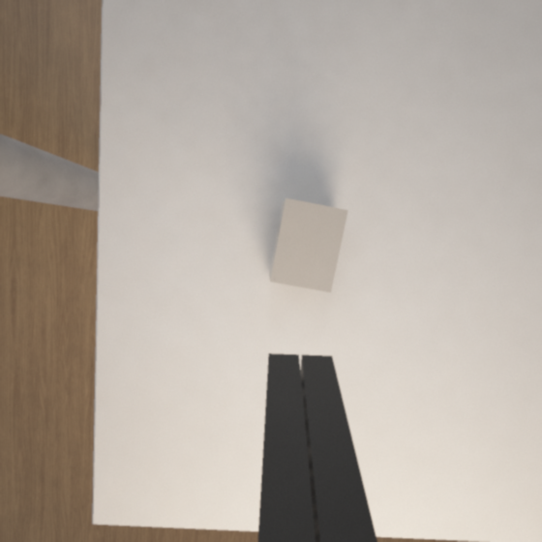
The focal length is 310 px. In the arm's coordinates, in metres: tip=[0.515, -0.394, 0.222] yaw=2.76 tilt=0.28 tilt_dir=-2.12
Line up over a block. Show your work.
Block: at (307, 245)
Going straight down, the gripper lands at: (279, 304)
Error right in the image ≈ 0.014 m
Error up in the image ≈ 0.048 m
Image right, in the arm's axes = (cos(yaw), sin(yaw)) = (cos(2.76), sin(2.76)) = (-0.928, 0.372)
Image up, in the arm's axes = (-sin(yaw), cos(yaw)) = (-0.372, -0.928)
Move = error right × image right + error up × image up = 0.014 × (-0.928, 0.372) + 0.048 × (-0.372, -0.928) = (-0.031, -0.039) m
Goal = tip + move = (0.515, -0.394) + (-0.031, -0.039) = (0.484, -0.433) m
Length of the move = √((-0.031)² + (-0.039)²) = 0.050 m
Lined up before moving (within 0.02 m)? 0.050 ≥ 0.02, so no
